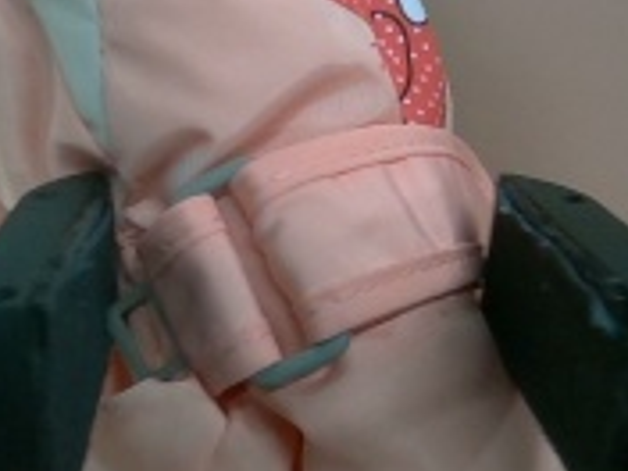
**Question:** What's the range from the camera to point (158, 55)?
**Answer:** 8.0cm.

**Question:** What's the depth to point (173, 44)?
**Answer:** 8.0cm.

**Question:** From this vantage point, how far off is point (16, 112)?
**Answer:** 8.6cm.

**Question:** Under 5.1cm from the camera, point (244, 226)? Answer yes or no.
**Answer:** No.

